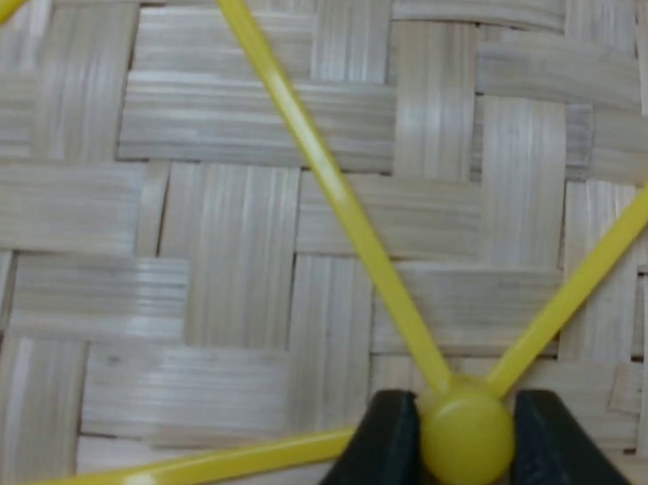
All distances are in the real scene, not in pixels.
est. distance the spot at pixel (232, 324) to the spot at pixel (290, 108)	3.5 cm
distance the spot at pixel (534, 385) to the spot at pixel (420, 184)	3.7 cm
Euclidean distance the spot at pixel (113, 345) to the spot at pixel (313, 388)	3.0 cm
